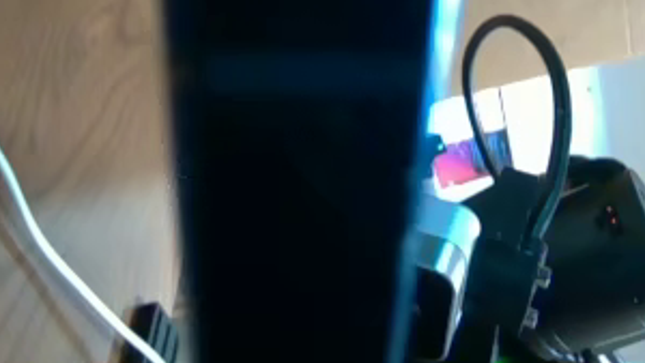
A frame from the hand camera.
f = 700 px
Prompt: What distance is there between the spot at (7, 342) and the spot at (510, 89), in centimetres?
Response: approx 70 centimetres

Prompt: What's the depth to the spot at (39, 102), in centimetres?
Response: Depth: 62 centimetres.

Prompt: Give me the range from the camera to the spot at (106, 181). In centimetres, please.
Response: That's 71 centimetres.

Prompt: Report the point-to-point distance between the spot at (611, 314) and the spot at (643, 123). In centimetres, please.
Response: It's about 400 centimetres.

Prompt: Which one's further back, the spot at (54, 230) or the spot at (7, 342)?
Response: The farther one is the spot at (54, 230).

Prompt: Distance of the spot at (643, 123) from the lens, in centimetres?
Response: It's 388 centimetres away.

